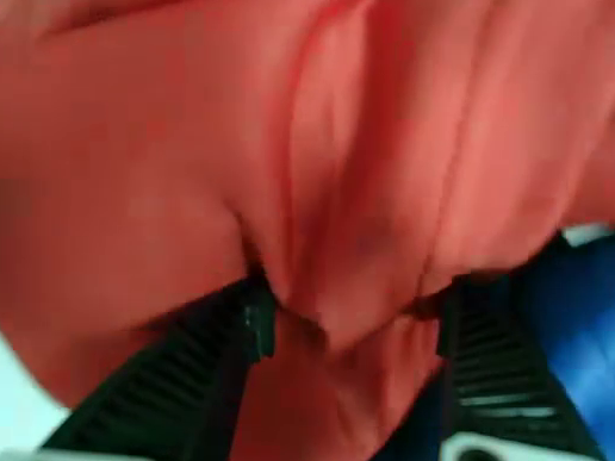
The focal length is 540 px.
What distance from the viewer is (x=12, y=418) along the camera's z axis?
0.207 m

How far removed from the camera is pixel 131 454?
8.1 cm

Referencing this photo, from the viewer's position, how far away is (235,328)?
0.359 ft

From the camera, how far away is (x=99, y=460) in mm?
75

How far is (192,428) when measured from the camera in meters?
0.086

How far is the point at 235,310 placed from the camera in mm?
117

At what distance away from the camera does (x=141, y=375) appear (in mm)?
96

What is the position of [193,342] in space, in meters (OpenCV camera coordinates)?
(-0.022, 0.022, 0.105)

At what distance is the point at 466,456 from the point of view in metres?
0.077

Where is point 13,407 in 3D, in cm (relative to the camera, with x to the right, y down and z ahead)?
(-11.2, 6.7, 20.5)

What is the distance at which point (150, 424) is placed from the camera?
86 millimetres
